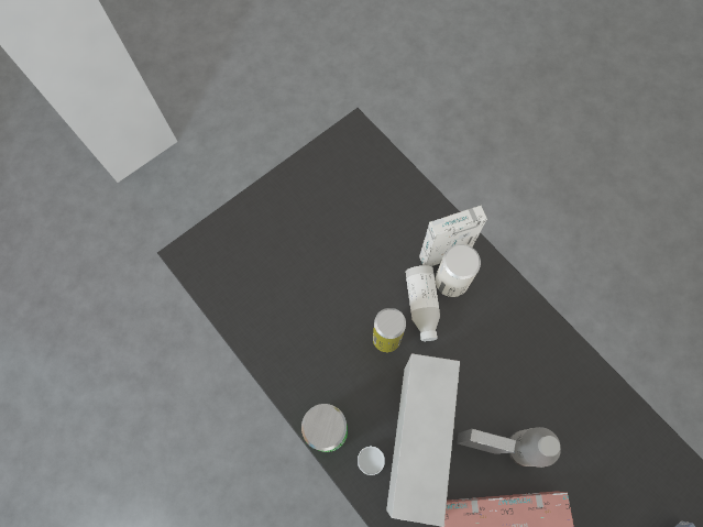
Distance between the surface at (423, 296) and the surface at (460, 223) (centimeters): 16
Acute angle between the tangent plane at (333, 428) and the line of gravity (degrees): 90
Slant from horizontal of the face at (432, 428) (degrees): 0
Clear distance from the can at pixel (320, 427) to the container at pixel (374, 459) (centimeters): 3
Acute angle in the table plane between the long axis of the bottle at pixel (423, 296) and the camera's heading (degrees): 4
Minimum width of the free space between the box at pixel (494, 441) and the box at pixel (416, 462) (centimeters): 3
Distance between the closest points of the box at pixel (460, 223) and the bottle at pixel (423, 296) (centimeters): 1
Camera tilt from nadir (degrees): 19
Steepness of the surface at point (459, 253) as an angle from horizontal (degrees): 0
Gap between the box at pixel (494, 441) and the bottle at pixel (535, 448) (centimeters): 2
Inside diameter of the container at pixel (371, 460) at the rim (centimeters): 5
